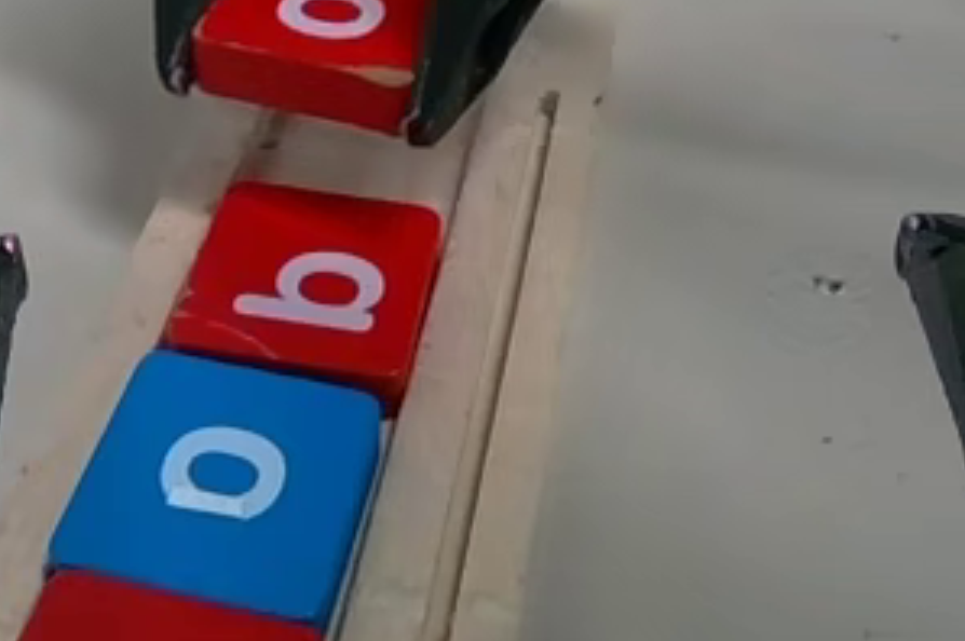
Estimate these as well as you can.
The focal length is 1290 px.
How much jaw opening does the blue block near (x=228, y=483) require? 2.8 cm.
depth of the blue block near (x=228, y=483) 12.7 cm.
